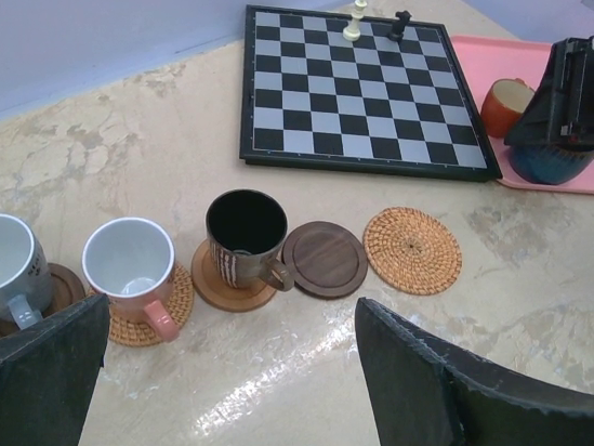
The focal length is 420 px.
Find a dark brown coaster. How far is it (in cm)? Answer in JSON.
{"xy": [326, 260], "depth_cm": 43.4}
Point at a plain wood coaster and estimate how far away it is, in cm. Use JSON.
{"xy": [218, 293], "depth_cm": 40.3}
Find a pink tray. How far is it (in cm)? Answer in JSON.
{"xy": [487, 60], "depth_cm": 65.5}
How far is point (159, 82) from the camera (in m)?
0.563
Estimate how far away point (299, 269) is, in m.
0.427
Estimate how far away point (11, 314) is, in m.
0.333
